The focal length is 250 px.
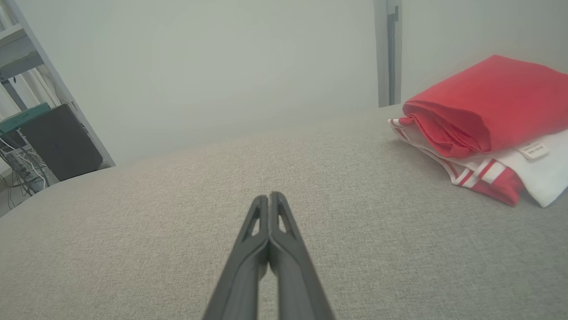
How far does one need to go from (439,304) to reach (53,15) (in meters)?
1.058

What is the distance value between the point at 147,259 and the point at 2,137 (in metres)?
1.612

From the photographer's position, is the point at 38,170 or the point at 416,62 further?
the point at 38,170

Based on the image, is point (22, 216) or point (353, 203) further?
point (22, 216)

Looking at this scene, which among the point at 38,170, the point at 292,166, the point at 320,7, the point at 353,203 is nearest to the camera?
the point at 353,203

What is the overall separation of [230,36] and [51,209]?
0.587 metres

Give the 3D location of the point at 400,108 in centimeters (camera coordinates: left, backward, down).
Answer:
(-20.4, -47.1, -8.9)

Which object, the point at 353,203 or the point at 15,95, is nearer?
the point at 353,203

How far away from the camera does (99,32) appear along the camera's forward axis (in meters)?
0.711

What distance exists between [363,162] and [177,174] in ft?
0.954

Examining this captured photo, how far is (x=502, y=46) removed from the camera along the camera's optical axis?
0.717 meters

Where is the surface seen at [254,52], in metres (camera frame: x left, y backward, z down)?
(0.086, -0.737, -0.300)

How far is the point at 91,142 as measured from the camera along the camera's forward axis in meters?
1.767

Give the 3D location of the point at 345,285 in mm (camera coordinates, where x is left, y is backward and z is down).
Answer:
(-48, -195, 99)

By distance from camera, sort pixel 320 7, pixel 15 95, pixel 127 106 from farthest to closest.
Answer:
pixel 15 95 → pixel 127 106 → pixel 320 7

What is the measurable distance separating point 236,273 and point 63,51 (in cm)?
100.9

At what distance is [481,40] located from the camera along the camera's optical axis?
711mm

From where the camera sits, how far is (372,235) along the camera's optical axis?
228 mm

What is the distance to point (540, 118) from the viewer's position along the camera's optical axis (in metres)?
0.255

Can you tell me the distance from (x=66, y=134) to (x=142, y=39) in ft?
4.309

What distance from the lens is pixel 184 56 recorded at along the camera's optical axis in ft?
2.438

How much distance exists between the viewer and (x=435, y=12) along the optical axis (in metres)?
0.683

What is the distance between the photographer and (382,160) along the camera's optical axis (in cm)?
32.1
